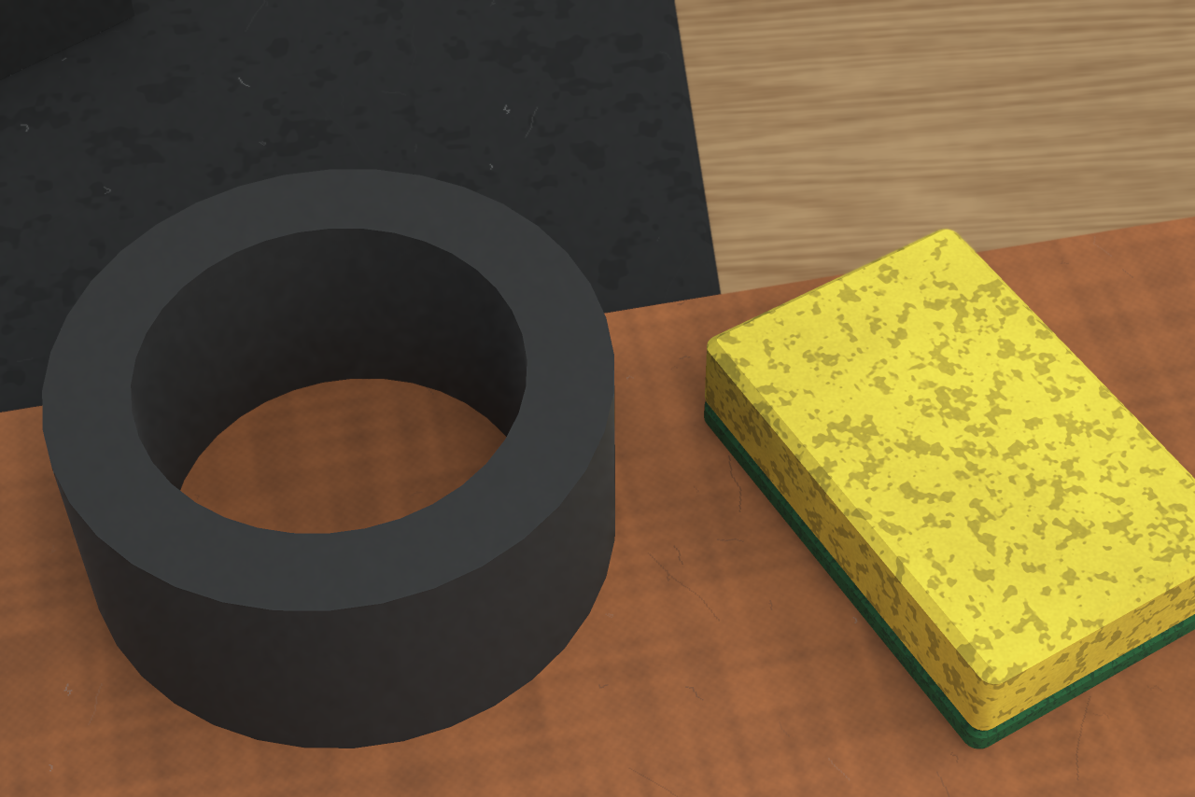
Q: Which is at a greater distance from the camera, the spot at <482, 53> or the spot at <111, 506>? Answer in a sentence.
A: The spot at <482, 53> lies farther out.
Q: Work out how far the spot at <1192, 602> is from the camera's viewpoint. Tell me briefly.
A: 43.7 centimetres, roughly.
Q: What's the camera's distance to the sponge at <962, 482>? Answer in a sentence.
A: The camera is 44.0 centimetres from the sponge at <962, 482>.
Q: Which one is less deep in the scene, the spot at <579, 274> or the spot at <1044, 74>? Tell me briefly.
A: Should be the spot at <579, 274>.
